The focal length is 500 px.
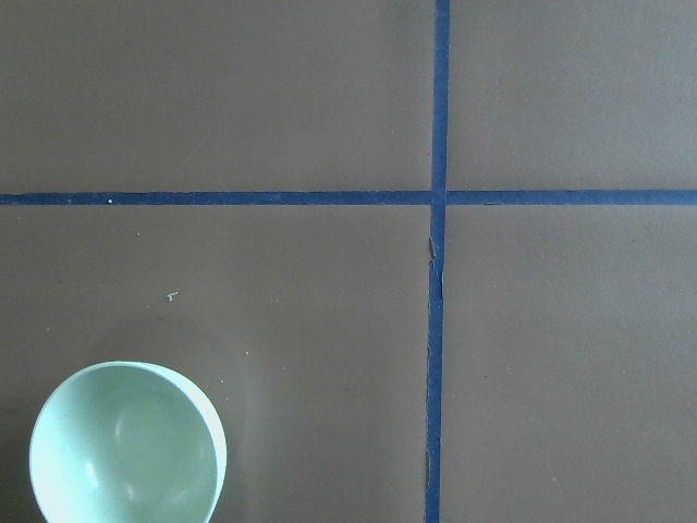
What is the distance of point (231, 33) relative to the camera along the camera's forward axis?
38.1 cm

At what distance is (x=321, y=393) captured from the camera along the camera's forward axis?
1.209ft

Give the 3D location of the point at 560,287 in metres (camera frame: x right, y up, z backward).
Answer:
(0.145, -0.019, -0.347)

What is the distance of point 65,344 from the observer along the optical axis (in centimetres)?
39.7

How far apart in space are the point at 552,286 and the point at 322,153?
18.8 cm

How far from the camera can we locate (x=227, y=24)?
0.38 m

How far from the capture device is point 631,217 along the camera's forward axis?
0.34 metres

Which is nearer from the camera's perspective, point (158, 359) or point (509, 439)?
point (509, 439)

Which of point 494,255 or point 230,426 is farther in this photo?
point 230,426

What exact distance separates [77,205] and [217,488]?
0.24 m

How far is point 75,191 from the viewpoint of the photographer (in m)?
0.40

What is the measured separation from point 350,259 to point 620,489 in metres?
0.24

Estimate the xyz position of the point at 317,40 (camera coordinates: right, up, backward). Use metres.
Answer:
(-0.024, 0.162, -0.372)

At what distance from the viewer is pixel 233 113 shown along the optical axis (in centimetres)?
38.0

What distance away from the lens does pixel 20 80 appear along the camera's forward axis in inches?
15.93

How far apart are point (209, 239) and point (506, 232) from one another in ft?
0.71

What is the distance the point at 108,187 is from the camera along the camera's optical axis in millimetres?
393

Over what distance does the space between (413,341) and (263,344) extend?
0.365 ft

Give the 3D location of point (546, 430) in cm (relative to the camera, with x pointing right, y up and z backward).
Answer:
(13.5, -11.8, -34.7)

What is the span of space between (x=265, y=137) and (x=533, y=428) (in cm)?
28.3
